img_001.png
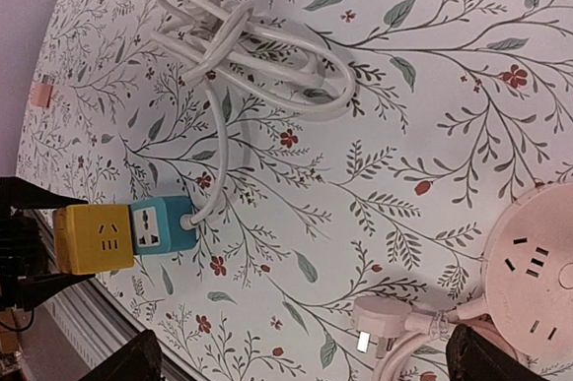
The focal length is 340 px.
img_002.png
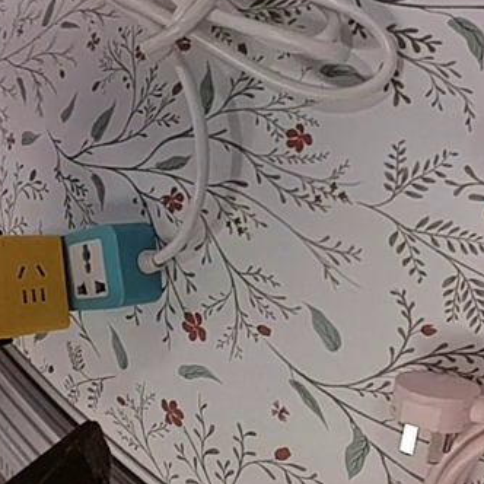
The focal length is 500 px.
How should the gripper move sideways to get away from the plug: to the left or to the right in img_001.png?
Left

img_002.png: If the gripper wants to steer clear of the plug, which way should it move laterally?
Left

